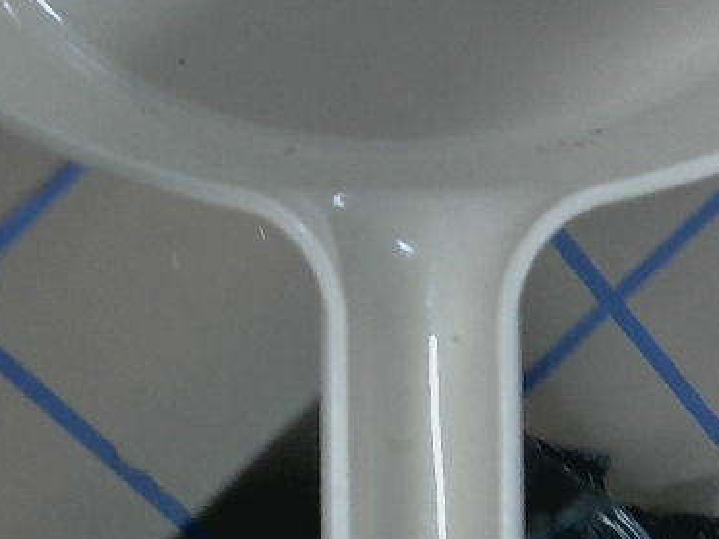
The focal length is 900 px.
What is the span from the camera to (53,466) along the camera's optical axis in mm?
432

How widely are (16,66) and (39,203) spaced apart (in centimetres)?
25.0

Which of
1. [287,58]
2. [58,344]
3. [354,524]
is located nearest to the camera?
[354,524]

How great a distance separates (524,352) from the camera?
47.4cm

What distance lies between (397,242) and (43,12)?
99 millimetres

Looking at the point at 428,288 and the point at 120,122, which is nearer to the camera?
the point at 428,288

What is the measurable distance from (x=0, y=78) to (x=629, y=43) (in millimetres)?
127

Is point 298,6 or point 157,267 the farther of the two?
point 157,267

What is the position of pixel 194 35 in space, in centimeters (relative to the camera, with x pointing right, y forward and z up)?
(-3.5, 19.5, 5.0)

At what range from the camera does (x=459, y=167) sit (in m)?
0.16

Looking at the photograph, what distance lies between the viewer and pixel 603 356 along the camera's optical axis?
48.3 centimetres

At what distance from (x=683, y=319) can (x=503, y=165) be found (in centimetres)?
35.7

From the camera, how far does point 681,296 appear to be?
48.4 cm

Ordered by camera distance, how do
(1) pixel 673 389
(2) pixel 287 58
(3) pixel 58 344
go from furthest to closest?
(1) pixel 673 389 > (3) pixel 58 344 > (2) pixel 287 58

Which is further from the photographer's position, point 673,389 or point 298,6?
point 673,389

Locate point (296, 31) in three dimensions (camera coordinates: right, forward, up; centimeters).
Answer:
(-1.4, 19.8, 5.1)

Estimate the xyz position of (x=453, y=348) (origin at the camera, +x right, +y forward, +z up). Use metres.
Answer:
(0.014, 0.134, -0.012)

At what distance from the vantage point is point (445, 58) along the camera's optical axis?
198 mm

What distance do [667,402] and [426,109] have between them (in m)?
0.36

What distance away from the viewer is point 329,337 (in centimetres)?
13.8

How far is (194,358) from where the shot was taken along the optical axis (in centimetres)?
43.7

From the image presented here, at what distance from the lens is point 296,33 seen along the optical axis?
19.8cm

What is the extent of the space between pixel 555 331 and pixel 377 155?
1.037 ft
